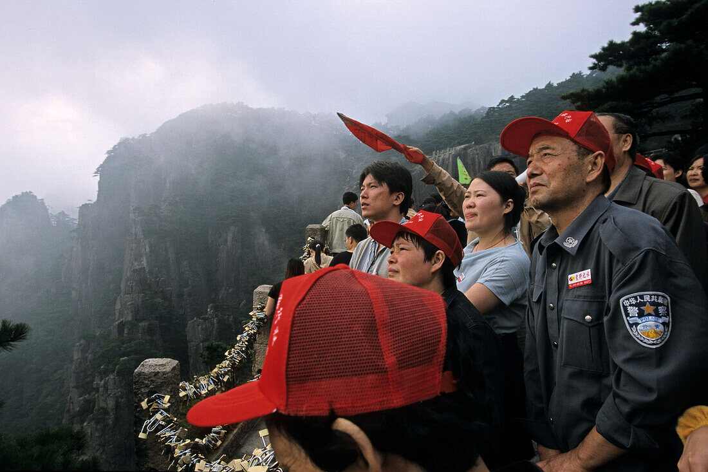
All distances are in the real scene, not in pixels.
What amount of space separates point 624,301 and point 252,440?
4145 mm

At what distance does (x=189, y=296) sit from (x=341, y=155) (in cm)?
3691

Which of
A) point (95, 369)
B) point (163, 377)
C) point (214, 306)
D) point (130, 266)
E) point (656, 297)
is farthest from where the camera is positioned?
point (130, 266)

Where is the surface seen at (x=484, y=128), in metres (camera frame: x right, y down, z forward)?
(11.31, -9.28, 32.25)

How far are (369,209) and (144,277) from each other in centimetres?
5156

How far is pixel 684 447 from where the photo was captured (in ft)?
3.61

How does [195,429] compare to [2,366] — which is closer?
[195,429]

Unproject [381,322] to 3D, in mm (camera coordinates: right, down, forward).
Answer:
(57, 174, 754)

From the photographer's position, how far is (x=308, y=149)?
79188 mm

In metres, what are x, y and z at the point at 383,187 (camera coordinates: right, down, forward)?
(0.24, -0.39, 3.01)

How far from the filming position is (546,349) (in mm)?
1676

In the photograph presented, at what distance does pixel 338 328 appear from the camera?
75 centimetres

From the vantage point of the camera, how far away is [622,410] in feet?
4.09

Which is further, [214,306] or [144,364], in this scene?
[214,306]

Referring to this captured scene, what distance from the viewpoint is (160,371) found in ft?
11.1

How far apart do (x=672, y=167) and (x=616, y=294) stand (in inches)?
165

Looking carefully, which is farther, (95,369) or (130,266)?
(130,266)

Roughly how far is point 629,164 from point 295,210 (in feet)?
202

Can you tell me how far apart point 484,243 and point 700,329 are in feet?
4.13

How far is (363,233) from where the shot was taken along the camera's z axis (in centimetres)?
478

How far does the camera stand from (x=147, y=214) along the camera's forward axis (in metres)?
56.4

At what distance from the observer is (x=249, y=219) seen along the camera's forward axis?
199ft

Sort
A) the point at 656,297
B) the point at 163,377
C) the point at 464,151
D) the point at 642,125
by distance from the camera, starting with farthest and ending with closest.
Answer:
the point at 464,151, the point at 642,125, the point at 163,377, the point at 656,297
